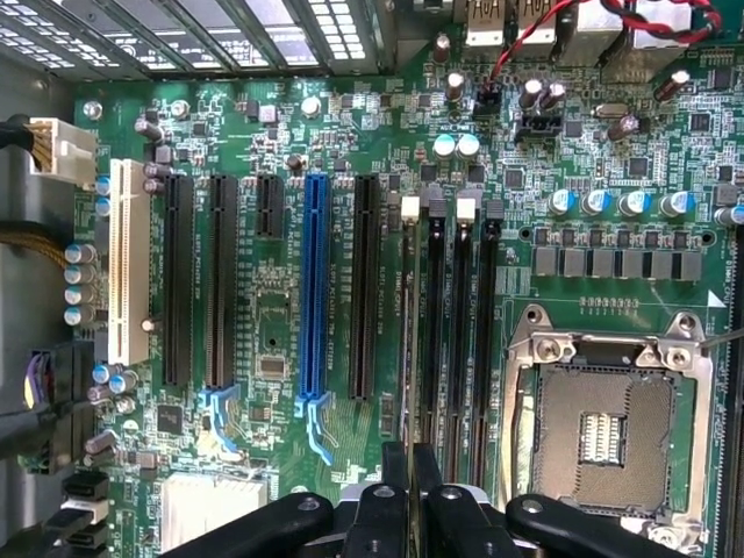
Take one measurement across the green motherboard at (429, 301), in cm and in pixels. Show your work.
Actual size ≈ 21.6 cm
Edges: (191, 302), (729, 301)
Size in the image = √((729 - 191)² + (302 - 301)²) = 538 px
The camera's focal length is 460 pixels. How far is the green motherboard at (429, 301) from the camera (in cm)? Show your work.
Distance = focal length × actual size / size in the image = 460 × 21.6 / 538 = 18.5 cm
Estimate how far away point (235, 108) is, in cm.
19.5
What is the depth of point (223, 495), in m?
0.19
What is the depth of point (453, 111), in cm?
18.3
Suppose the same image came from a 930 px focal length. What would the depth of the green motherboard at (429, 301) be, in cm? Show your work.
Distance = focal length × actual size / size in the image = 930 × 21.6 / 538 = 37.3 cm
